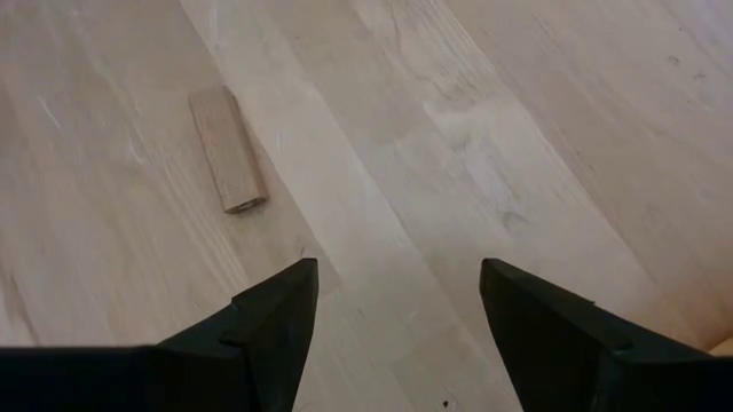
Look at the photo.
Sideways distance, fingertips to the tan block, in cm? A rough figure will do.

Estimate: 9 centimeters to the left.

Find how much the tan block is above or below the end effector axis, per the wrist camera. [cm] A rough figure will do.

That's 1 centimeter up, gripper frame.

